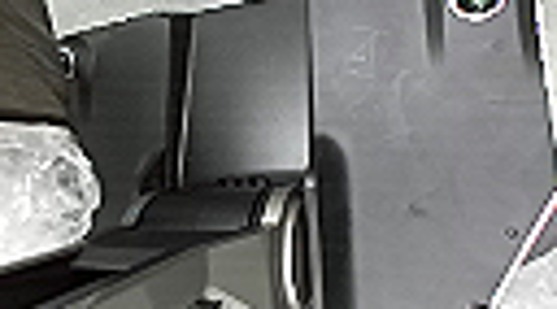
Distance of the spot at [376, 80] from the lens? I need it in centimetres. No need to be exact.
40 cm
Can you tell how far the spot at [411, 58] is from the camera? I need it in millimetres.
386 mm
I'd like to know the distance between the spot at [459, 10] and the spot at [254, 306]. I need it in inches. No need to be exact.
13 in
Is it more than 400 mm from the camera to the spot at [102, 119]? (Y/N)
Y
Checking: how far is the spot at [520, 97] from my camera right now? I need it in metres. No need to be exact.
0.35 m
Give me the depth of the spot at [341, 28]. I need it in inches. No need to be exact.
16 in
